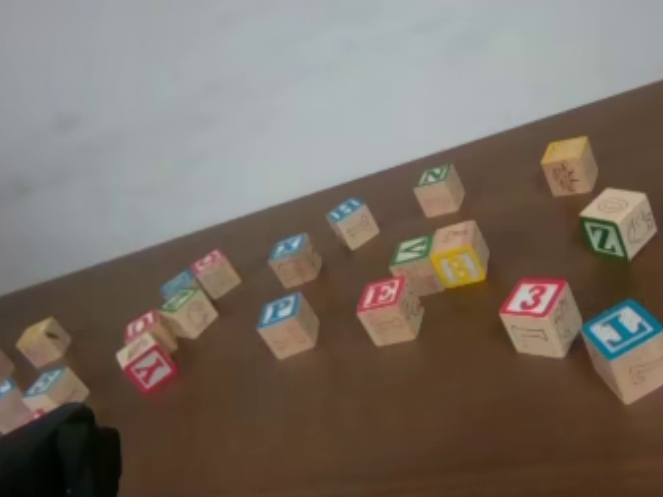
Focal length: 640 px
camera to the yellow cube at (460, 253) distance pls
42.8 centimeters
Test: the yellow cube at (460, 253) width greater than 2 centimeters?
Yes
